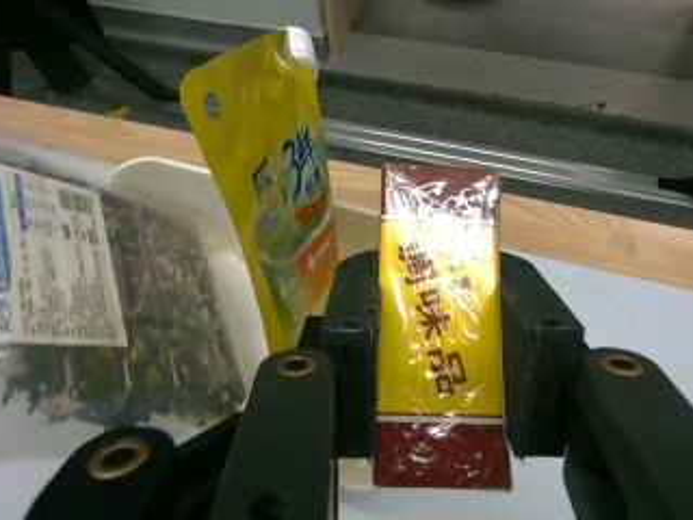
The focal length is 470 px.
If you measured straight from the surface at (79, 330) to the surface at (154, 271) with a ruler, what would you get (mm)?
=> About 63 mm, straight-line.
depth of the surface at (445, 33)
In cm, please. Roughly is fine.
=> It's 147 cm away.
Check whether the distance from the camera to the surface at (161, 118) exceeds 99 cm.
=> Yes.
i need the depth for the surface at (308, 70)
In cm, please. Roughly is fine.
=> Somewhere near 20 cm.
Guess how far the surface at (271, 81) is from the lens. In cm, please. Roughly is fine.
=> It's 17 cm away.
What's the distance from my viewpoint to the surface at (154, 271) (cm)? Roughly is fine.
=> Approximately 28 cm.
